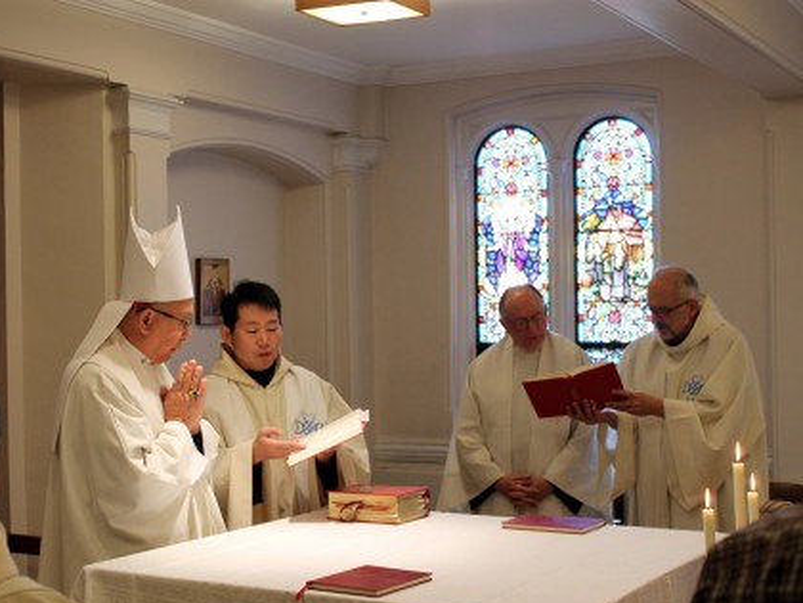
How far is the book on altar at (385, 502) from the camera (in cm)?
506.2
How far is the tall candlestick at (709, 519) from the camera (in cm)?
375.8
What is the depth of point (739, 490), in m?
3.928
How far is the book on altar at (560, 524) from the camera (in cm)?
484.0
